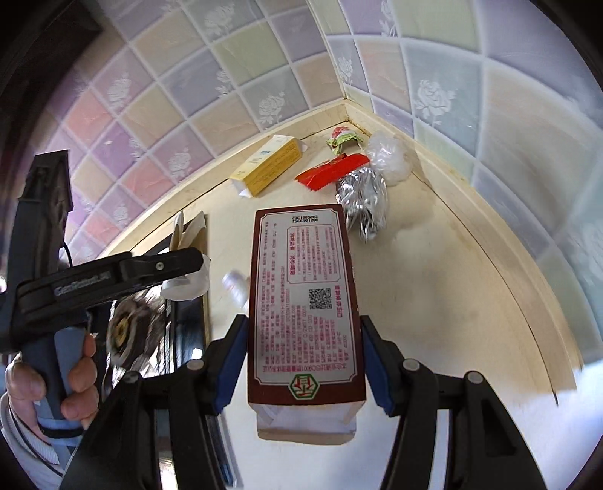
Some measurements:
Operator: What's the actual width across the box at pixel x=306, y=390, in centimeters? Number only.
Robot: 5.3
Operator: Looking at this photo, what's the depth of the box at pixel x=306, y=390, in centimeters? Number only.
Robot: 9.1
